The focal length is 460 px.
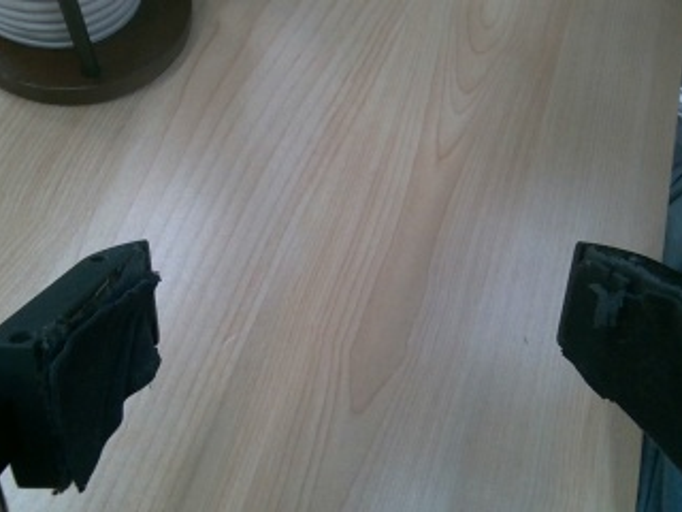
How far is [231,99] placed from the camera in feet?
0.70

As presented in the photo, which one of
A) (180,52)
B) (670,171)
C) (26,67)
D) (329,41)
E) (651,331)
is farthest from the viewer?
(670,171)

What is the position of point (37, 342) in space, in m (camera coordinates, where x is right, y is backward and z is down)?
(-0.042, -0.061, 0.012)

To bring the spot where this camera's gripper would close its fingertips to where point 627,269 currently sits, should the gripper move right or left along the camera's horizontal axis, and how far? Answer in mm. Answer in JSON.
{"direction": "right", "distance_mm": 46}

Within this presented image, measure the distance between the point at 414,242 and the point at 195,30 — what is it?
0.485 ft

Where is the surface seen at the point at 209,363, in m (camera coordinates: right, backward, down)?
(-0.051, -0.174, 0.041)

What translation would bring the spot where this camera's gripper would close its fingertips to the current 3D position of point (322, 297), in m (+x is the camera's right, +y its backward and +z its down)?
(-0.011, -0.081, 0.011)

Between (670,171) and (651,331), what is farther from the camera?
(670,171)

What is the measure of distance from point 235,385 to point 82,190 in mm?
101

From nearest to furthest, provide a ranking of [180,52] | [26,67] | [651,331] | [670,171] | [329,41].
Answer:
[651,331], [26,67], [180,52], [329,41], [670,171]

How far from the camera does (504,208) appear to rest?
0.23 metres

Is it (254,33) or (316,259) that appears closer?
(316,259)

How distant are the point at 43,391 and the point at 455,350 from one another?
0.17 meters

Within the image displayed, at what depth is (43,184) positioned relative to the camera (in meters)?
0.18

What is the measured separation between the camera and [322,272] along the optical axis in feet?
0.65

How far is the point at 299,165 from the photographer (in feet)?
0.69

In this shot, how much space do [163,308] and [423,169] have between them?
136 millimetres

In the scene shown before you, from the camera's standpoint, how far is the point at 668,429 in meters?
0.07

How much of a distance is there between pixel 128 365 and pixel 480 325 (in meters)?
0.16

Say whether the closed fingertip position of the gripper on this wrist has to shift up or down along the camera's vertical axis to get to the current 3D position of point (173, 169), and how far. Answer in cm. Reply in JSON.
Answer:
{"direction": "up", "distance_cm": 4.4}

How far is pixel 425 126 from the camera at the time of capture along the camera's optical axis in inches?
9.29

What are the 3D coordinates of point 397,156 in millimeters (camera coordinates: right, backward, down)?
(27, -226, -48)

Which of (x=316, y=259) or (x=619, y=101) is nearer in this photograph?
(x=316, y=259)

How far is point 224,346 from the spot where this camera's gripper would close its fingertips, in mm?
86

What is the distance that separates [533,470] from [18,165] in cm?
24.6

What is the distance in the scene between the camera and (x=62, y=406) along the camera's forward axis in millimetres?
65

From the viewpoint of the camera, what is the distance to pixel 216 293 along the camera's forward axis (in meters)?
0.18
